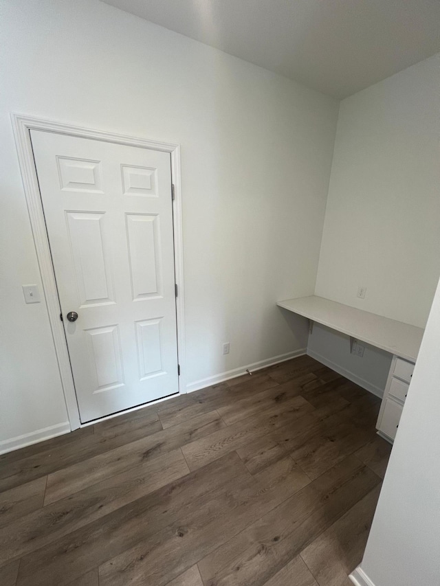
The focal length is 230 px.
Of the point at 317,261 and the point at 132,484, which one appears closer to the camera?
the point at 132,484

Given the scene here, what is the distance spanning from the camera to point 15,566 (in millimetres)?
1052

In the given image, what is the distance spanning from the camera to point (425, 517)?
768 millimetres

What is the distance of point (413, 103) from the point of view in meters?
1.75

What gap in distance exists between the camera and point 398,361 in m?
1.59

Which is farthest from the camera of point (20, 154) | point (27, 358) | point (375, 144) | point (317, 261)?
point (317, 261)

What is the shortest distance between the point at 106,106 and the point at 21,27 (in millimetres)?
453

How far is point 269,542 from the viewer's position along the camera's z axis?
115 cm

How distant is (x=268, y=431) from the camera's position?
179 cm

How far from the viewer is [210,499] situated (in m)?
1.32

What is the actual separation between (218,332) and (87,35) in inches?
87.5

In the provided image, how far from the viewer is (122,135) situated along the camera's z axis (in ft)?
4.82

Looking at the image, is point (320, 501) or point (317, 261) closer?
point (320, 501)

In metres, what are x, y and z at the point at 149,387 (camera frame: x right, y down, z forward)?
(-0.63, 0.84, 2.02)

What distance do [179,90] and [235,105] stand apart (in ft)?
1.52

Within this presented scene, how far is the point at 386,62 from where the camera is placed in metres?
1.71

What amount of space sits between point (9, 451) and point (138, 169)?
2185 millimetres

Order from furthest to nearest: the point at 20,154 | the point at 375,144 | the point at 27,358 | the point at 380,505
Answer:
the point at 375,144 > the point at 27,358 > the point at 20,154 > the point at 380,505

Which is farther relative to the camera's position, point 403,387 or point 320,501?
point 403,387

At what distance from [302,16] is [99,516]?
314 centimetres

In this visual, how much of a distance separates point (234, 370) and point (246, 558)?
1.42m

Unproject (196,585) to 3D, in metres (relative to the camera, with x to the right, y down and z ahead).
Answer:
(-0.10, 1.29, 1.00)

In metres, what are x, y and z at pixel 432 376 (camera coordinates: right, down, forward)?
(0.68, 0.27, 0.73)
